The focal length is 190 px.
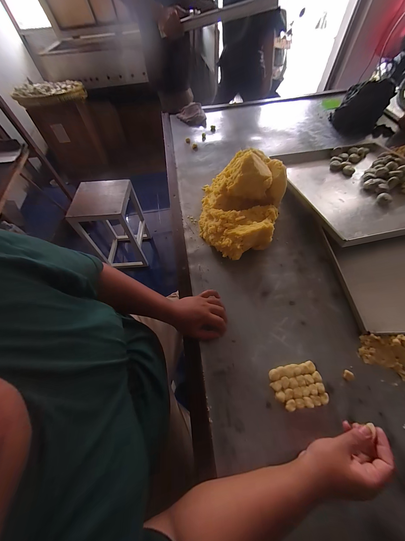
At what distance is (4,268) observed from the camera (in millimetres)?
203

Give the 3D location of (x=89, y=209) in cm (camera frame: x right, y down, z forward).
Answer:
(-59.2, -31.8, 101.7)

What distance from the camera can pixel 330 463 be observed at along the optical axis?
0.292 meters

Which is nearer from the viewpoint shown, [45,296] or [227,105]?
[45,296]

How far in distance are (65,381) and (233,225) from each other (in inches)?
19.32

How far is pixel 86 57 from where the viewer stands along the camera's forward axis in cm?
177.9

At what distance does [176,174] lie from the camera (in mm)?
817

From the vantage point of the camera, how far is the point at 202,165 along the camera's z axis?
34.27 inches

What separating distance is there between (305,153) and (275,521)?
41.50 inches

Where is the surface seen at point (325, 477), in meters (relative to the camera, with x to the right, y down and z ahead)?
(0.180, 0.302, 0.284)

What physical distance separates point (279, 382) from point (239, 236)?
14.03 inches

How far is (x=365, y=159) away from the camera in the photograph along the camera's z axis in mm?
833

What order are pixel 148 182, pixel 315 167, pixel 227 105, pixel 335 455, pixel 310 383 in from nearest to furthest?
pixel 335 455 → pixel 310 383 → pixel 315 167 → pixel 227 105 → pixel 148 182

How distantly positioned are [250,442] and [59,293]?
42.4 centimetres

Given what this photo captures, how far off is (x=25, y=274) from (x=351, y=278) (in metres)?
0.685

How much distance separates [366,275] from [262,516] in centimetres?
55.1

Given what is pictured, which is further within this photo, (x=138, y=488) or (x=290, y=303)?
(x=290, y=303)

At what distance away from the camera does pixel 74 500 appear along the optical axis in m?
0.167

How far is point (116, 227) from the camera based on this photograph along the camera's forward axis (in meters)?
1.456

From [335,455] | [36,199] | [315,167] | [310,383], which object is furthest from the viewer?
[36,199]

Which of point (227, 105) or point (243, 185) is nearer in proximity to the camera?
point (243, 185)

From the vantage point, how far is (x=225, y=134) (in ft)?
3.280

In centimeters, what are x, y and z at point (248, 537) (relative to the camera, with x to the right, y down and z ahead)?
(6.1, 35.6, 25.9)
